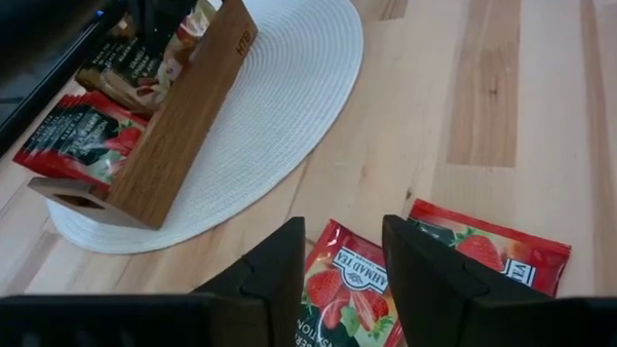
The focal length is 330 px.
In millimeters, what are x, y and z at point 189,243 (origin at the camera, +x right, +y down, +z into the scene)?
(-88, 52, 247)

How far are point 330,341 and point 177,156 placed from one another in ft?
0.617

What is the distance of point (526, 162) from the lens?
7.32 inches

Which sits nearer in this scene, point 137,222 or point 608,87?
point 608,87

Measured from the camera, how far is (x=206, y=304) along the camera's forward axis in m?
0.035

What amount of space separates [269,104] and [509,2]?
0.210m

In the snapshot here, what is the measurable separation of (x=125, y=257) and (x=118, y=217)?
0.034 meters

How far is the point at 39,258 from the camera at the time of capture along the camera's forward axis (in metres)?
0.313

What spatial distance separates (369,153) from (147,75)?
0.661 feet

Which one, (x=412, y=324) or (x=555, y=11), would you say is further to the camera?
(x=555, y=11)

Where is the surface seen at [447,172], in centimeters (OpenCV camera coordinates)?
(8.4, 0.0, 20.0)

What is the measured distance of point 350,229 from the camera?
204 mm

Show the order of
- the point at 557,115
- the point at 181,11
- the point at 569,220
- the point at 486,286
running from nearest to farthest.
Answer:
the point at 486,286, the point at 569,220, the point at 557,115, the point at 181,11

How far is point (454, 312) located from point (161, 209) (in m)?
0.250

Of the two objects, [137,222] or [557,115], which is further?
[137,222]

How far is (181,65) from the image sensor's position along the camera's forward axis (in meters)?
0.291

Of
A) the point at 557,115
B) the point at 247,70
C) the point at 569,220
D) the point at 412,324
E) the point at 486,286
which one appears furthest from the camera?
the point at 247,70

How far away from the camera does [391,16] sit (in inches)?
11.80

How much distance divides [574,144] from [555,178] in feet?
0.080

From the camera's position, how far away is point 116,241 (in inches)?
10.97

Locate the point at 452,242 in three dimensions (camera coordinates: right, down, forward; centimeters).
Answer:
(7.7, 3.7, 17.6)

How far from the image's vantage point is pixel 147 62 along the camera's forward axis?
28.9cm

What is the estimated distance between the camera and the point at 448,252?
0.077 meters
